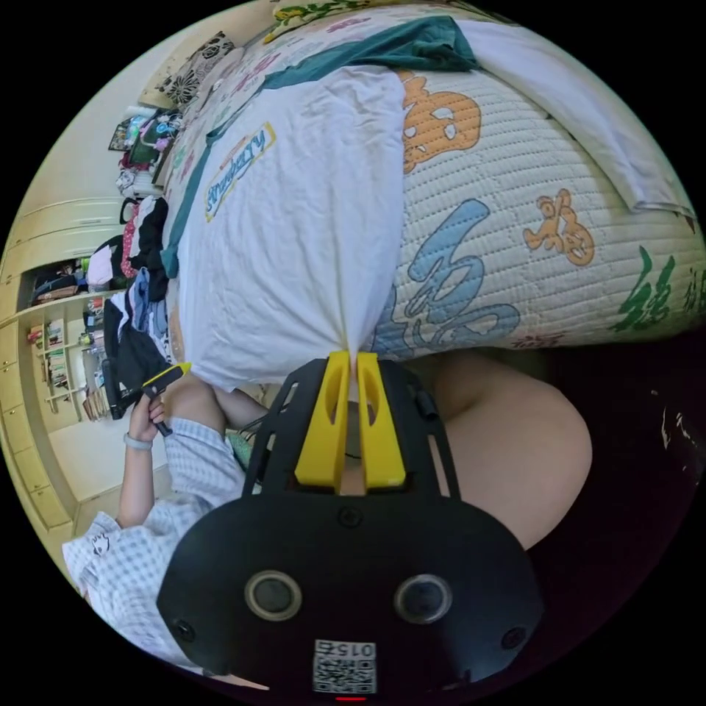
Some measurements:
- nearer the camera, the point at column 509, row 248 or the point at column 211, row 469: the point at column 509, row 248
- the point at column 270, row 251 / the point at column 182, row 297 distance: 0.381 metres
- the point at column 235, row 490 distance from viewpoint: 0.331 metres
- distance the point at column 509, row 248 to the point at column 212, row 298: 0.420 metres
